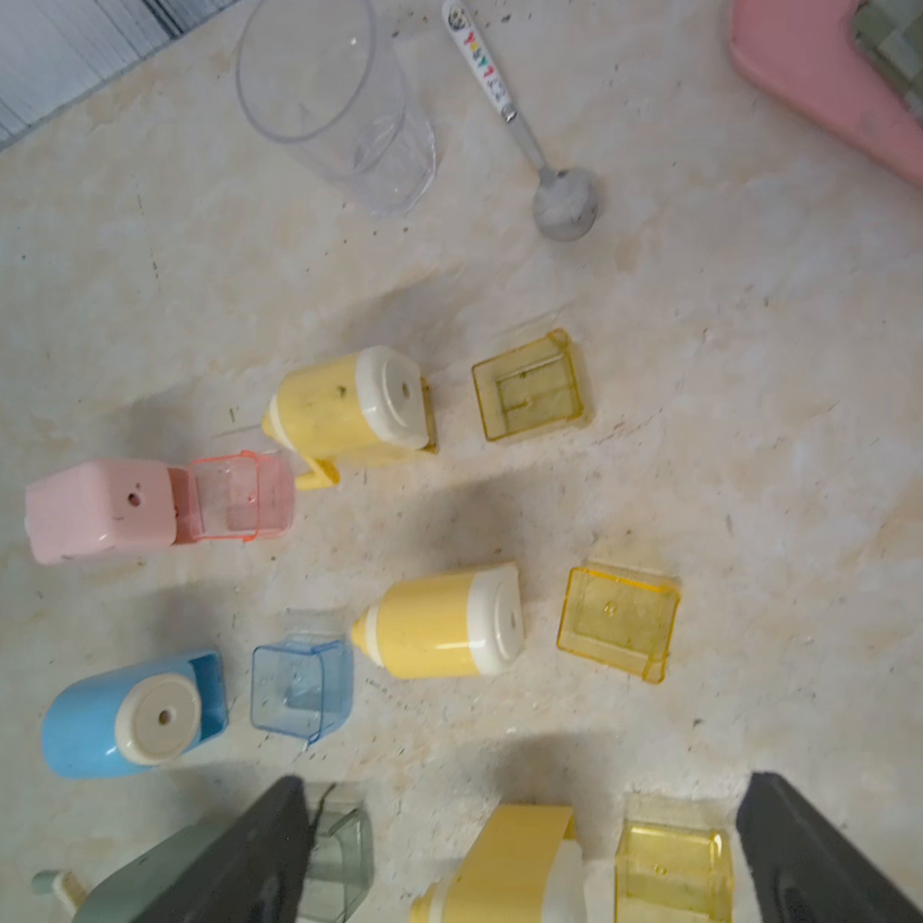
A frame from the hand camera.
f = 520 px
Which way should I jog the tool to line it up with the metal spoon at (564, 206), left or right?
right
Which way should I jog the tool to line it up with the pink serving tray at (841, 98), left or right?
right
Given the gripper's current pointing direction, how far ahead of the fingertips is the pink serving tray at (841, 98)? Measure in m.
0.271 m
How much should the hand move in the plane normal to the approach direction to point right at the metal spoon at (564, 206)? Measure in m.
0.016 m to the right / 0.086 m up
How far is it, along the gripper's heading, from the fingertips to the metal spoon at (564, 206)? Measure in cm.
27.6 cm
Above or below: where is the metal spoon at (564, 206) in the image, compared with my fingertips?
above
